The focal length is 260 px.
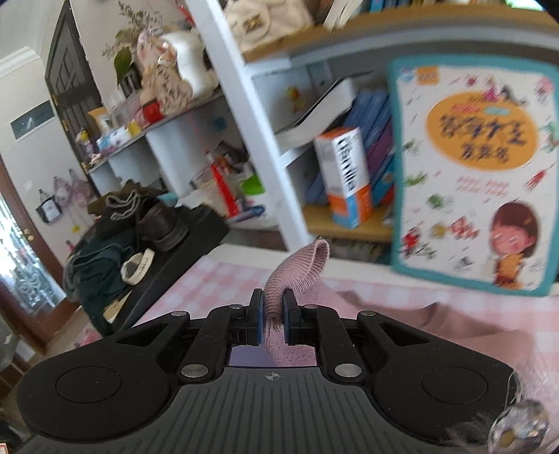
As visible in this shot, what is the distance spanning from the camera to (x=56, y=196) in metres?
1.74

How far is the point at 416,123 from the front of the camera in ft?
0.85

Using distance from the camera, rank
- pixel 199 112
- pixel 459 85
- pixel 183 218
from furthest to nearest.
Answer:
1. pixel 199 112
2. pixel 183 218
3. pixel 459 85

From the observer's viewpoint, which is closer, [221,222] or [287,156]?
[287,156]

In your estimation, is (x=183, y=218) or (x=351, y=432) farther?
(x=183, y=218)

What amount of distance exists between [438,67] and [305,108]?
0.30m

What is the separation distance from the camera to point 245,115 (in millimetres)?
340

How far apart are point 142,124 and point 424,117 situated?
0.67 meters

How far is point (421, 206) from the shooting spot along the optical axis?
0.28 metres

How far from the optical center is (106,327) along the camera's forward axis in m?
0.47

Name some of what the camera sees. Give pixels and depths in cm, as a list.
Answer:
- ribbed cuff (300, 269): 15.0 cm
- large picture book (471, 174): 22.9 cm

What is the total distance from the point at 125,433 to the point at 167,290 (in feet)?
1.64

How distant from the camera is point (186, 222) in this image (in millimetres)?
575

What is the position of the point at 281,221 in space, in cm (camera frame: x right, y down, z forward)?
(1.9, -1.8, 43.4)

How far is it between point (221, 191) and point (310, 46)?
327mm

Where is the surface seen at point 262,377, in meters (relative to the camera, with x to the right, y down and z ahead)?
(-0.002, 0.034, 0.054)

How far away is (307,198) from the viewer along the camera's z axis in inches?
19.01

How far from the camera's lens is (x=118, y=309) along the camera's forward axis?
470mm
